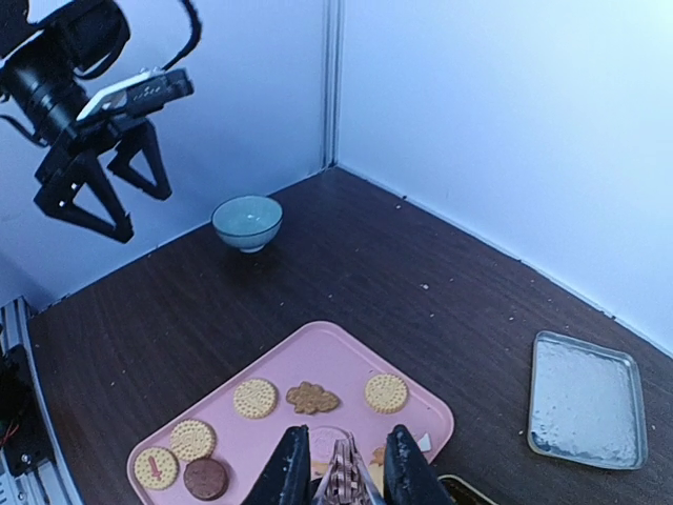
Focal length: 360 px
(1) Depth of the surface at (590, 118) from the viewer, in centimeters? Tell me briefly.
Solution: The camera is separated from the surface at (590, 118) by 41.0 cm.
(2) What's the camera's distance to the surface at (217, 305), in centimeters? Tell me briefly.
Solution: Seen from the camera, the surface at (217, 305) lies at a depth of 47.1 cm.
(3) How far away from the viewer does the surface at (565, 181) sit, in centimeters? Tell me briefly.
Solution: The range from the camera to the surface at (565, 181) is 48.2 cm.
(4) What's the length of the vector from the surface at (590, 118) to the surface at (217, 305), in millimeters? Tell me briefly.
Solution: The distance separating the surface at (590, 118) and the surface at (217, 305) is roughly 604 mm.
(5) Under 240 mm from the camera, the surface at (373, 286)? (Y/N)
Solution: N
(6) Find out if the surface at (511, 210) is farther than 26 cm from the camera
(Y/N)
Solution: Y
